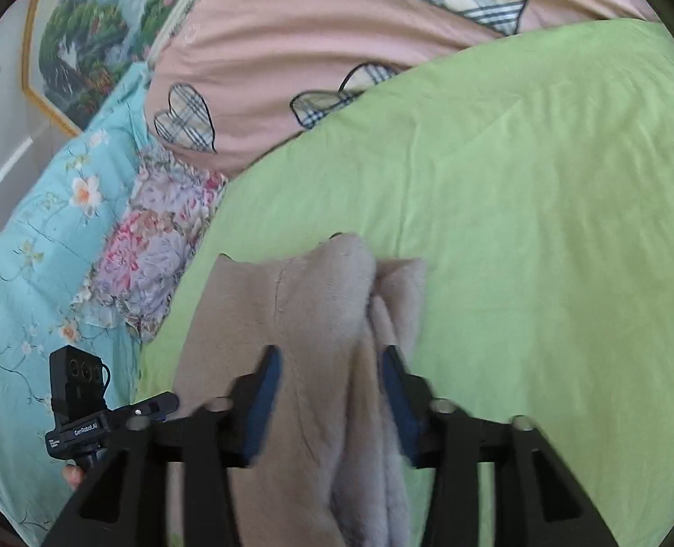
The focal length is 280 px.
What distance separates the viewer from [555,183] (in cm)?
16.9

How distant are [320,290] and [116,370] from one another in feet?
1.85

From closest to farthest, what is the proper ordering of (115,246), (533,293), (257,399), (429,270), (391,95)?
(257,399) → (533,293) → (429,270) → (391,95) → (115,246)

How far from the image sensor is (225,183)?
621 mm

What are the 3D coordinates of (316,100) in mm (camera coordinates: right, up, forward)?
(-32, 293, 410)

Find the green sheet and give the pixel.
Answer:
[538, 208]

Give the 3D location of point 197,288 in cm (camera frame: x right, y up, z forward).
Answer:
(-26.0, -2.7, 47.9)

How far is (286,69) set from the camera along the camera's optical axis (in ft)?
1.18

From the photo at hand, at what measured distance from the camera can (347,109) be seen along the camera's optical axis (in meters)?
0.39

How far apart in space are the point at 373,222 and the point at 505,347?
170 mm

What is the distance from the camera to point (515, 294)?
0.524 feet

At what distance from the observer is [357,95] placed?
0.39 m

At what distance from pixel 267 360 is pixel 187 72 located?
564 millimetres

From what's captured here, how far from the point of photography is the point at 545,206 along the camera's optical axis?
171 mm

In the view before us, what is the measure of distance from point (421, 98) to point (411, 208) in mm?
179

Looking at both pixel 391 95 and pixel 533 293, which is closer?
pixel 533 293

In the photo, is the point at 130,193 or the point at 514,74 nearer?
the point at 514,74

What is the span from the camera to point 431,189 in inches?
9.61
